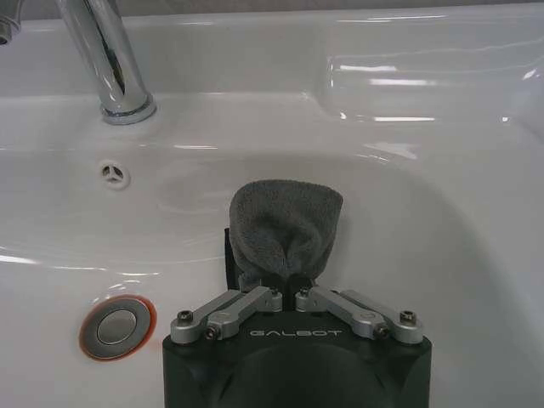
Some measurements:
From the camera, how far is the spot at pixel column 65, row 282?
roughly 316 mm

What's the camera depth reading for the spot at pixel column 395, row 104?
roughly 286 mm

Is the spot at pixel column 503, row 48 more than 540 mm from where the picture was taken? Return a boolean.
false

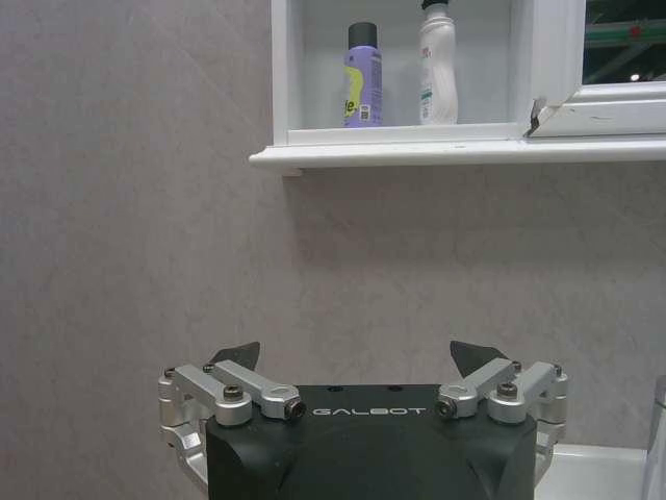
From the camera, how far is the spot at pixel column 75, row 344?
roughly 653 mm

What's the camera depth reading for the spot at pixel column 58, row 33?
roughly 606 mm

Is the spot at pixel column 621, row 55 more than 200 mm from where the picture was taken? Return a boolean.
true

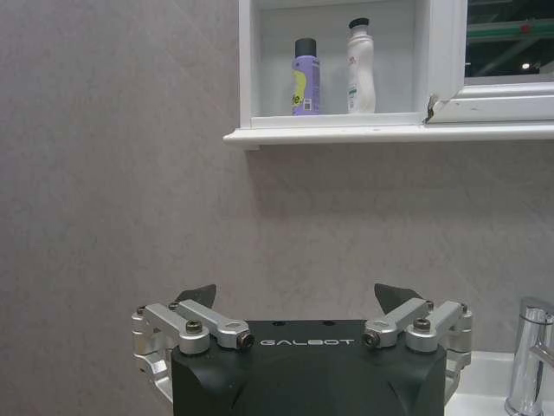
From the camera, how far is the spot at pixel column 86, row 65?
roughly 671 mm

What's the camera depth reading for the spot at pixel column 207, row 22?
roughly 626 mm

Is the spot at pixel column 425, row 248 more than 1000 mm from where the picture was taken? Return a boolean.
false

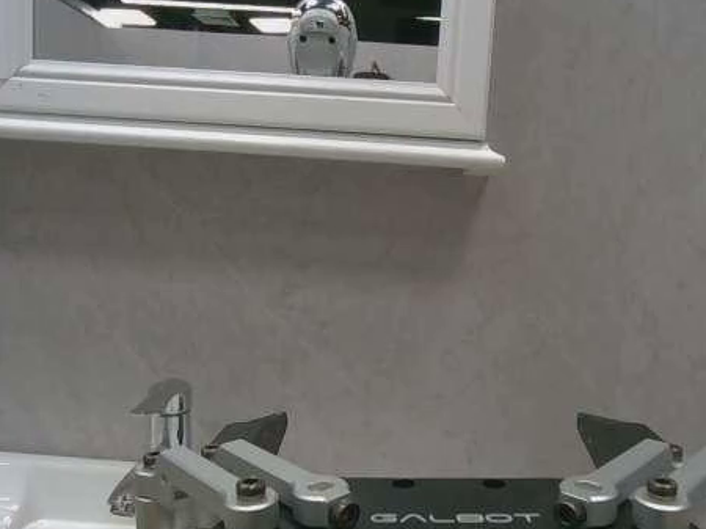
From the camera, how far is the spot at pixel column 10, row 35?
roughly 600 mm

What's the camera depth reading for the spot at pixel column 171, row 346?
roughly 726 mm

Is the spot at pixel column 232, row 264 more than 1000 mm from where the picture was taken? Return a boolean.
false

